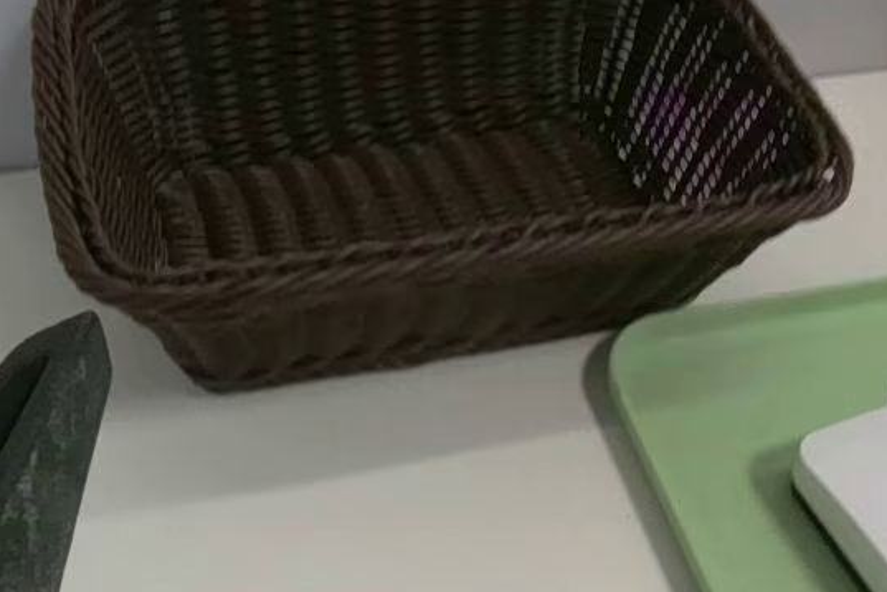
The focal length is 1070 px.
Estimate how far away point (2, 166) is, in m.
0.528
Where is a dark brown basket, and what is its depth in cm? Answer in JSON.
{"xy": [415, 146], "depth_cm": 53.3}
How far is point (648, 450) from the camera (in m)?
0.419
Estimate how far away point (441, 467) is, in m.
0.428
